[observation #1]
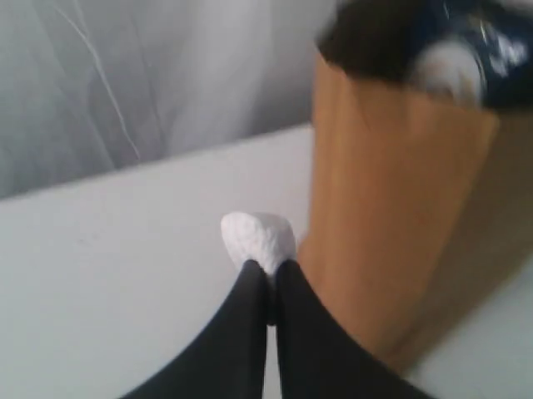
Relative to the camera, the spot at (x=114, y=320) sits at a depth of 15.9 in.
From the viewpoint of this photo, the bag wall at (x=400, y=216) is 9.1 in away.
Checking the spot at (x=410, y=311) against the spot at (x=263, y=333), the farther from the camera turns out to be the spot at (x=410, y=311).
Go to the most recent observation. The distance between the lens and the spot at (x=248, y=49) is 21.4 in.
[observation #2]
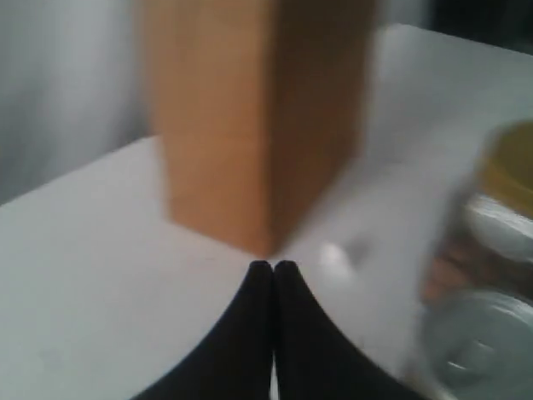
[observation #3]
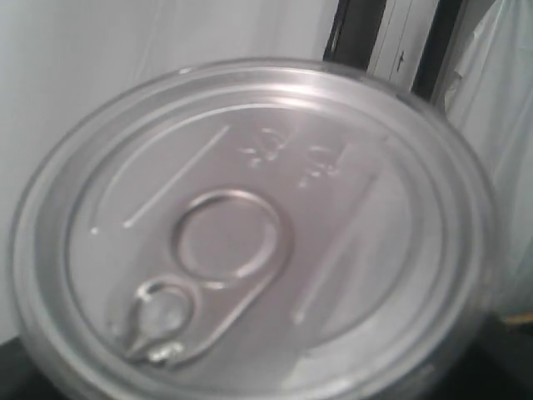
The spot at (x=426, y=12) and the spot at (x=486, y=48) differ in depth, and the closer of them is the spot at (x=486, y=48).
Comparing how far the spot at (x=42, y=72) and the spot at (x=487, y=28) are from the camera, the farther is the spot at (x=487, y=28).
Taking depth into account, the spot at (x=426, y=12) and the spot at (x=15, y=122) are 95.1 in apart.
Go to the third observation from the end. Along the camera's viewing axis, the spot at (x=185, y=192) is 20.0 in out.
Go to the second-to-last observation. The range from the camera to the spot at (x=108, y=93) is 25.2 in.
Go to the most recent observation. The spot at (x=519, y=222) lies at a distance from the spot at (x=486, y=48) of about 31.3 in.
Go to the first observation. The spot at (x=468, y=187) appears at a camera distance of 7.8 in.
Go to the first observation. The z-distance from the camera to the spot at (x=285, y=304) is 3.5 in.
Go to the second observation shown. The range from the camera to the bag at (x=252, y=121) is 13.0 in.
